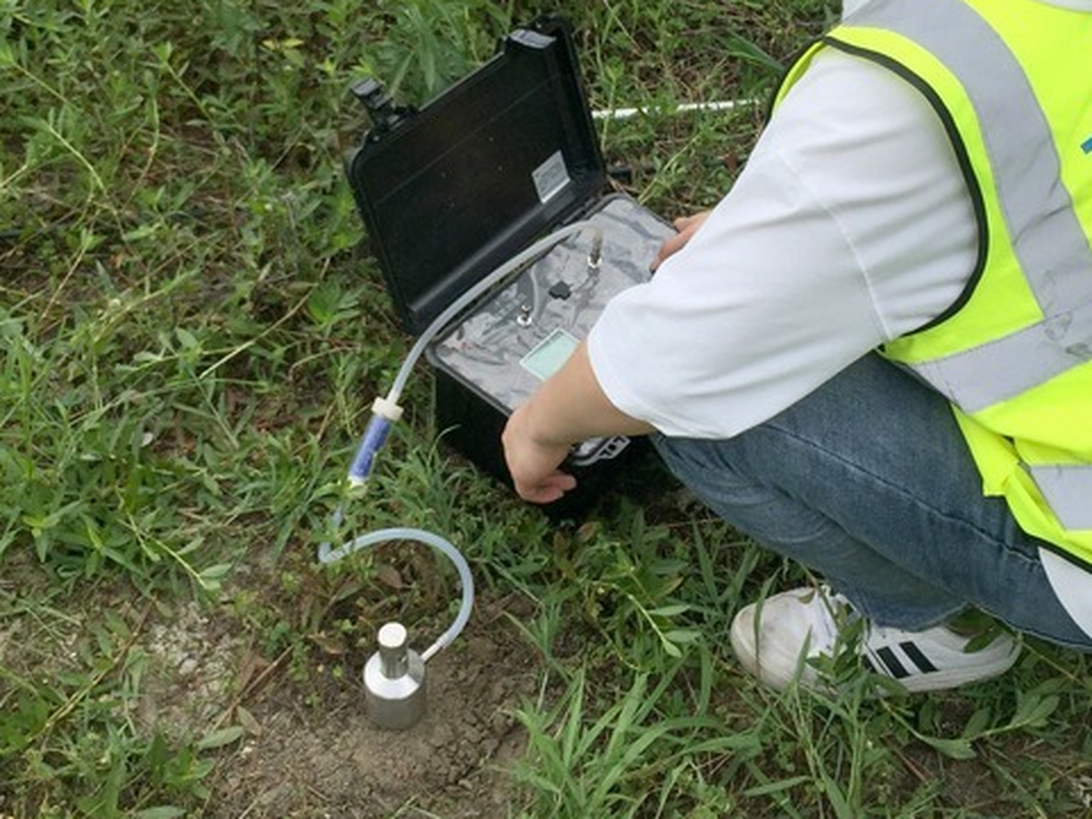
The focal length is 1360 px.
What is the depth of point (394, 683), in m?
1.826
